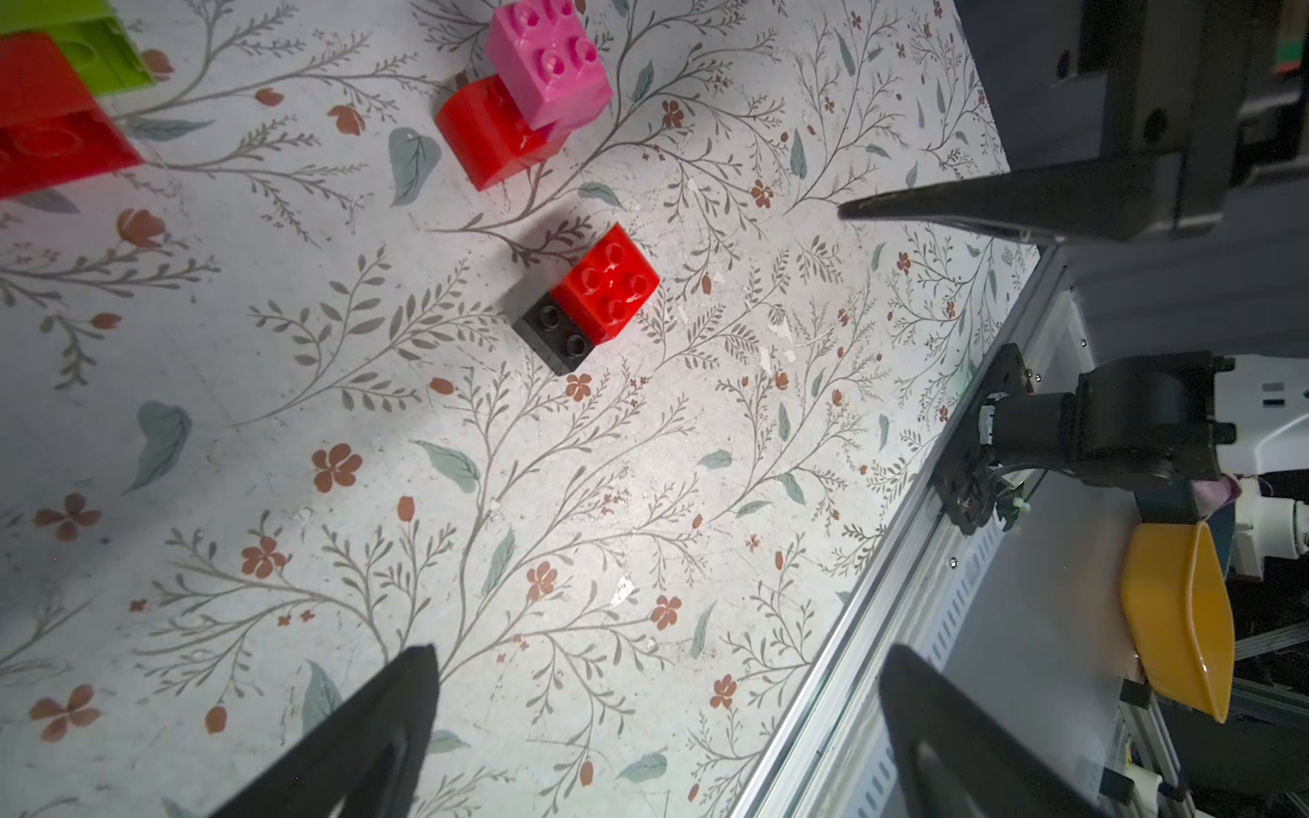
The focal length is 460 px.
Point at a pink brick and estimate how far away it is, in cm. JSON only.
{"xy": [543, 52], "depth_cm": 16.5}
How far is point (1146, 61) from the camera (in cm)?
13.2
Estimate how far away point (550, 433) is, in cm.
22.1
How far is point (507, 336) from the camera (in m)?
0.21
